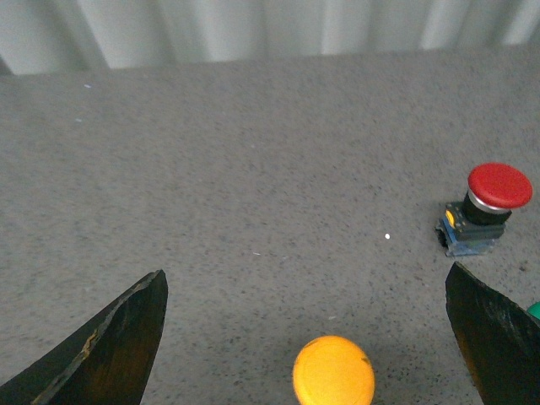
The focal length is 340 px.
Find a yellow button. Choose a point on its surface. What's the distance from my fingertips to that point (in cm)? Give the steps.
Where the fingertips would meet: pixel (299, 278), depth ≈ 10.2 cm
Yellow button: pixel (332, 373), depth ≈ 15.7 cm
Forward = object depth − fingertip depth = 15.7 − 10.2 = 5.5 cm
Right of the fingertips ≈ 2.1 cm
Down from the fingertips ≈ 5.6 cm
Straight-line distance = √(forward² + right² + down²) = √(5.5² + 2.1² + 5.6²) = 8.1 cm
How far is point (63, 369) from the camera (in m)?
0.062
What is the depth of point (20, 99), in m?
0.478
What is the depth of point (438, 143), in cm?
35.9
